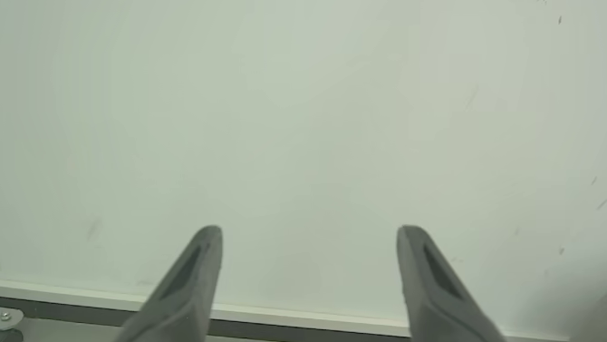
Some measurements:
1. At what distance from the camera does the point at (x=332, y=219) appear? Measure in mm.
Approx. 691 mm.
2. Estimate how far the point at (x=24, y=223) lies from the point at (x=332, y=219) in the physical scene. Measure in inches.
Approx. 19.3 in.
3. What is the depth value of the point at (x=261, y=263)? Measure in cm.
Approx. 72.0 cm.
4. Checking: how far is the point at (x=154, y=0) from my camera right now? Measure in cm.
Approx. 57.5 cm.
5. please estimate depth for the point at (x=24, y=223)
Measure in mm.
Approx. 688 mm.
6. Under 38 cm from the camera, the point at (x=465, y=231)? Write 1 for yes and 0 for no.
0
